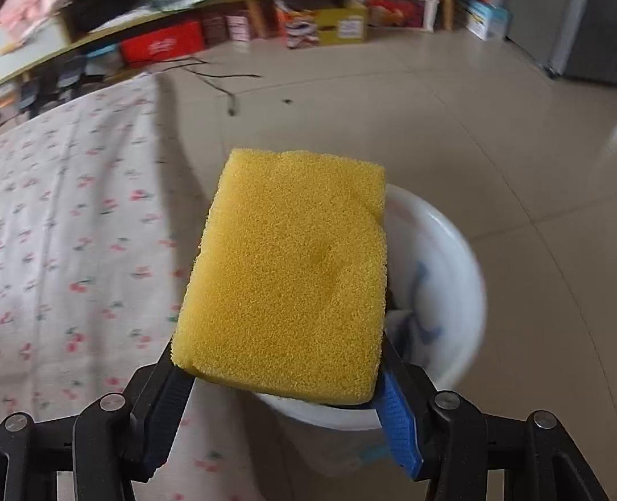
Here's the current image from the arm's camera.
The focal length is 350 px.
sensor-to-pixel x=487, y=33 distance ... 1102 millimetres
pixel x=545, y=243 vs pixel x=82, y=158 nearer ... pixel x=82, y=158
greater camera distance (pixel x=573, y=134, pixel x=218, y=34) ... pixel x=218, y=34
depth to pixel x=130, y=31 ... 885 millimetres
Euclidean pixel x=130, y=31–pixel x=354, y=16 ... 739 millimetres
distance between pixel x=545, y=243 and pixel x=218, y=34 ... 1160 millimetres
